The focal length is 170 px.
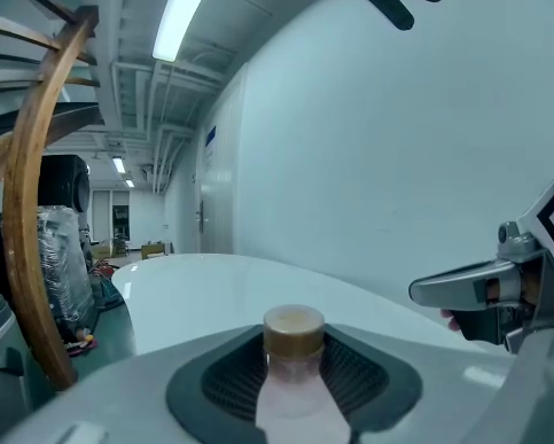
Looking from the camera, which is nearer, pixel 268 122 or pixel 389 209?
pixel 389 209

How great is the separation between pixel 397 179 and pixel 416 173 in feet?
0.17

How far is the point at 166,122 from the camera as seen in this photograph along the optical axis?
192.7cm

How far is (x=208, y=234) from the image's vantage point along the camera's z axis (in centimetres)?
156.3

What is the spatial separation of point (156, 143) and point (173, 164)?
2.759ft

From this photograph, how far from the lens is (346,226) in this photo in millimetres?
493

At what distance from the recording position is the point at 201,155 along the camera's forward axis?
173.0 cm

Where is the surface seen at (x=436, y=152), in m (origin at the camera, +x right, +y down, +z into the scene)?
(0.363, -0.173, 0.302)

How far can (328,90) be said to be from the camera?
0.54 meters

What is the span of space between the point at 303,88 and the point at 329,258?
0.68m

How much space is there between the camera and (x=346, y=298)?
1.229ft

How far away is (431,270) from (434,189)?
0.19 metres

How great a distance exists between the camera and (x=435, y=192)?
30.8 centimetres

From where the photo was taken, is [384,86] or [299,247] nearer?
[384,86]

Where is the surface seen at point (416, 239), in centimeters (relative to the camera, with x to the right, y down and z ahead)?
(33.0, 3.5, 33.9)

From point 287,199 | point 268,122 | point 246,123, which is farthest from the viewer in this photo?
point 246,123

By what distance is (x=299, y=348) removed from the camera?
0.07 metres

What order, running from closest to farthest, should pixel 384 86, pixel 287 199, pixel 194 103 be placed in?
pixel 384 86 → pixel 287 199 → pixel 194 103

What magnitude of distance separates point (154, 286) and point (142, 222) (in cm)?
481.6

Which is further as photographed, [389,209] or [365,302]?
[389,209]

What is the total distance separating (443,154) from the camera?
0.29 m

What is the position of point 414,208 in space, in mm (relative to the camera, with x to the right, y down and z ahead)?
(326, -39, 346)

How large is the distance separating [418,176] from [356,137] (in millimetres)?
216
